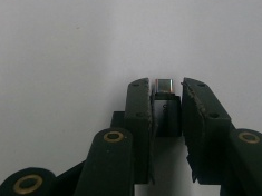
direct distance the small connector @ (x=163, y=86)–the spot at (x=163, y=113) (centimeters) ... 1.1
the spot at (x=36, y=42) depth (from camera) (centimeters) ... 12.2
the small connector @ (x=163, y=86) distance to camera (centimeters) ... 9.5
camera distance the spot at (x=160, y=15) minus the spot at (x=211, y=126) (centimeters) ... 5.4
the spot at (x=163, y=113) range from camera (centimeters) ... 9.1
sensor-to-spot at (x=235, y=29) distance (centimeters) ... 12.2
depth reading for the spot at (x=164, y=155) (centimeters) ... 11.2
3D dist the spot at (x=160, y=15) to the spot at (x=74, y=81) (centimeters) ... 5.5
